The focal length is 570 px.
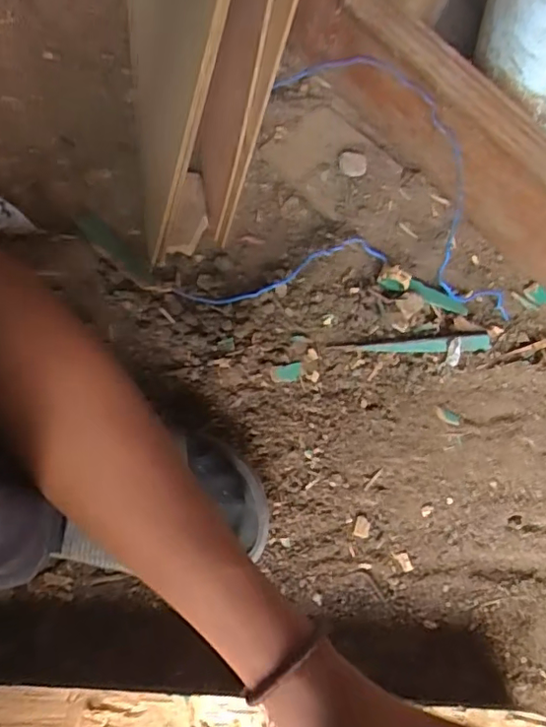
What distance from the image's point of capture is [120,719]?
353mm

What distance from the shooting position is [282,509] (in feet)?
1.467

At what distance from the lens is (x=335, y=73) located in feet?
1.840

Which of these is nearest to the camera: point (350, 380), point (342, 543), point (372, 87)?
point (342, 543)

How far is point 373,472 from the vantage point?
458mm

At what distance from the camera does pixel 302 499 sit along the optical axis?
0.449 meters

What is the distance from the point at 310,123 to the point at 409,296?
207mm

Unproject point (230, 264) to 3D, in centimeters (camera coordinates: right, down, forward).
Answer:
(-3.9, -9.1, 52.4)

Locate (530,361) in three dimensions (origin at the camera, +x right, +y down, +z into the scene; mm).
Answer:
(217, -2, 482)

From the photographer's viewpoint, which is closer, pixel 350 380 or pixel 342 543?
pixel 342 543

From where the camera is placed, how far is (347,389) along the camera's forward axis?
1.596 feet

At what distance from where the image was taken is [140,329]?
1.635 ft

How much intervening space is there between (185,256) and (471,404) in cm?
28.6

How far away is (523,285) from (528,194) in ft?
0.278

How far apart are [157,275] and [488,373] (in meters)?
0.303

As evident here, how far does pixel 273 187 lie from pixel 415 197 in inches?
5.35

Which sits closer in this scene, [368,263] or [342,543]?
[342,543]

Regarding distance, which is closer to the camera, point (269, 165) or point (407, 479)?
point (407, 479)

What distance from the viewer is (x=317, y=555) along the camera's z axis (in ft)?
1.423

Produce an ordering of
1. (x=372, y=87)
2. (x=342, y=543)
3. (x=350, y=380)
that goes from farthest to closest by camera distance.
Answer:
(x=372, y=87), (x=350, y=380), (x=342, y=543)

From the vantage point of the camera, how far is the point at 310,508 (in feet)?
1.466

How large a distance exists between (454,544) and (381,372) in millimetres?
147

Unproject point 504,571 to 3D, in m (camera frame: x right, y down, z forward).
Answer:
(0.173, 0.156, 0.429)
